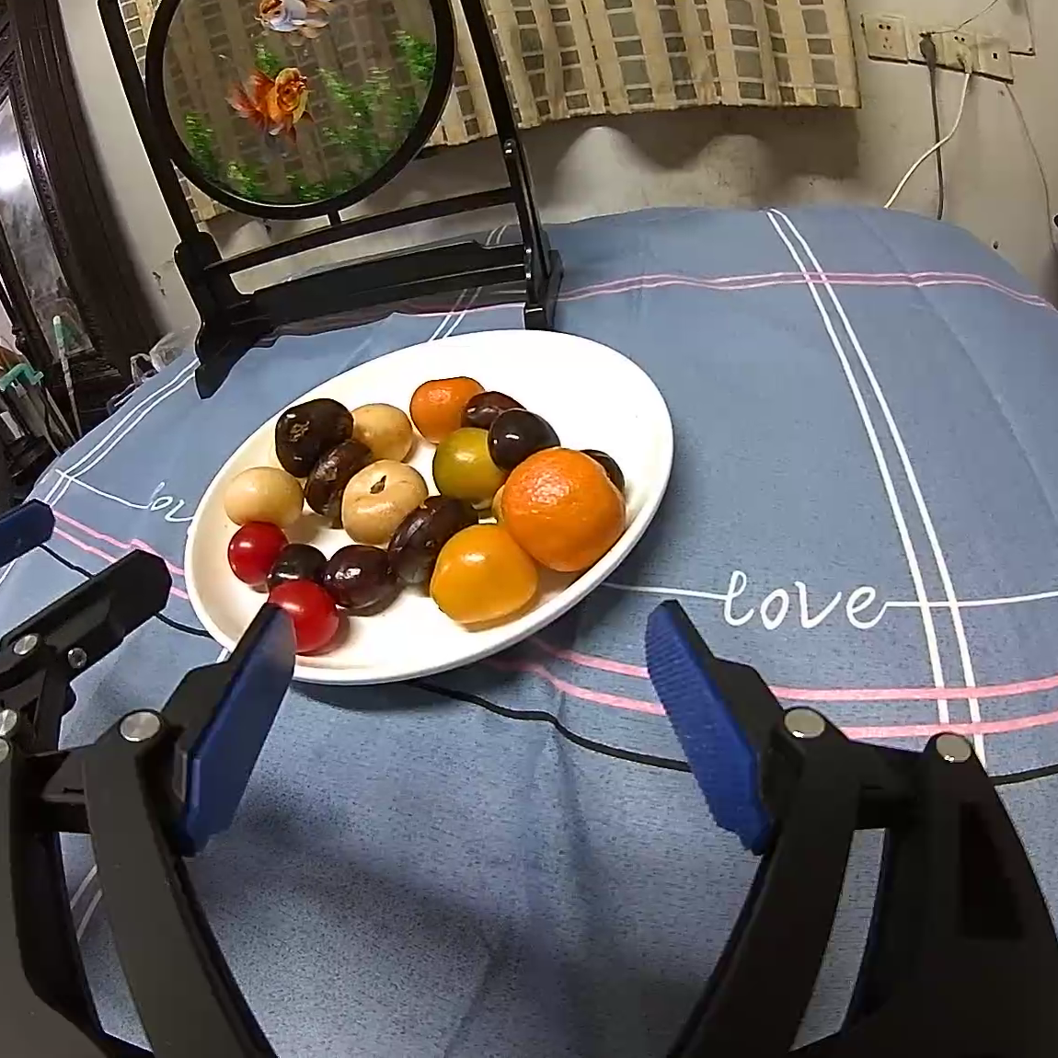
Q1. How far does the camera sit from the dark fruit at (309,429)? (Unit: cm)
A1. 28.4

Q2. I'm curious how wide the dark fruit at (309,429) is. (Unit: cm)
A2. 4.4

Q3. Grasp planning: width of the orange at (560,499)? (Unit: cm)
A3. 4.0

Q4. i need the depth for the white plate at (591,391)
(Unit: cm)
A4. 30.7

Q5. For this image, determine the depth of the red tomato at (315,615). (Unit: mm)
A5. 216

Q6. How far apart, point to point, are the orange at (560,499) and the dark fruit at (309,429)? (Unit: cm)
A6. 14.9

